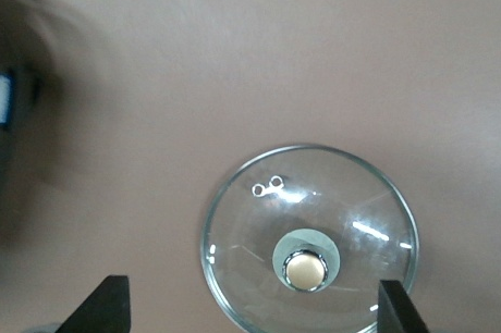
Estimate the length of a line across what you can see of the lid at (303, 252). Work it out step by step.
True size ≈ 24.2 cm
Opposite edges: (245, 329), (371, 165)
Size in the image = √((371 − 245)² + (329 − 165)²) = 207 px
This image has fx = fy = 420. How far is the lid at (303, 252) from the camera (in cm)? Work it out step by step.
Distance = focal length × true size / size in the image = 420 × 24.2 / 207 = 49.1 cm
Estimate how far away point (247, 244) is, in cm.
48.3
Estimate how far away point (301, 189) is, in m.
0.47
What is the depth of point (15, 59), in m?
0.42
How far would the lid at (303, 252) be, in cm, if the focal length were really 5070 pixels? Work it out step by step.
Distance = focal length × true size / size in the image = 5070 × 24.2 / 207 = 592.7 cm
